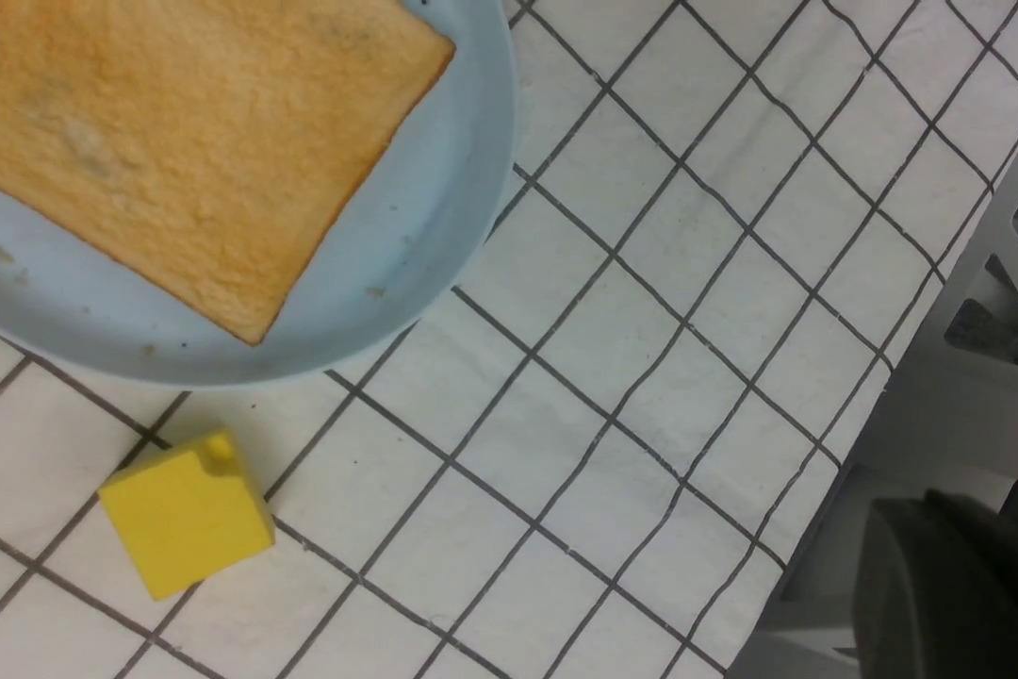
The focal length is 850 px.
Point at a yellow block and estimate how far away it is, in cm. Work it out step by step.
Position in the image: (184, 515)
Edges: (160, 454), (219, 570)
Span in pixels = √((219 − 160)² + (570 − 454)²) = 130 px
True span ≈ 3.9 cm
Distance = focal length × true span / span in pixels = 850 × 3.9 / 130 = 25.5 cm
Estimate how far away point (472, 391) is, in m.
0.31
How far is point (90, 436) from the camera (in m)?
0.27
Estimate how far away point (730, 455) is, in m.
0.34
